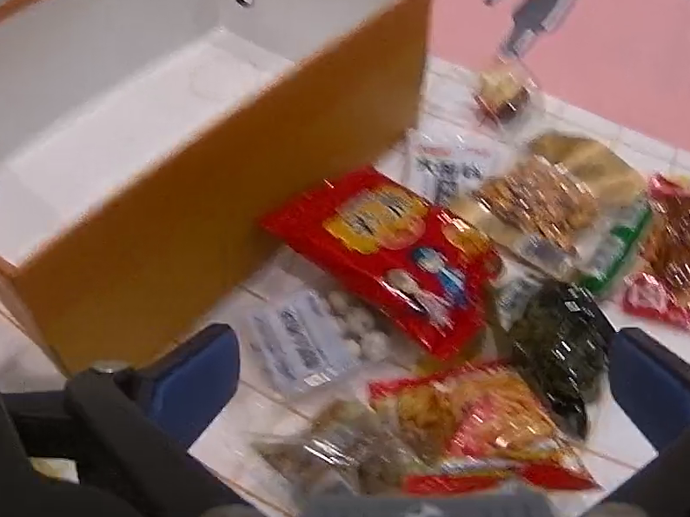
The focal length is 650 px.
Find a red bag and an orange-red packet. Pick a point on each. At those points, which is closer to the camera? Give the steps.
Red bag: pixel (389, 260), depth ≈ 32.5 cm
Orange-red packet: pixel (481, 420), depth ≈ 25.2 cm
Depths: 25.2 < 32.5
Closer to the camera: orange-red packet
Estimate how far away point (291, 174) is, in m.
0.343
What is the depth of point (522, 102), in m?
0.461
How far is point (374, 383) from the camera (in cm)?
29.3
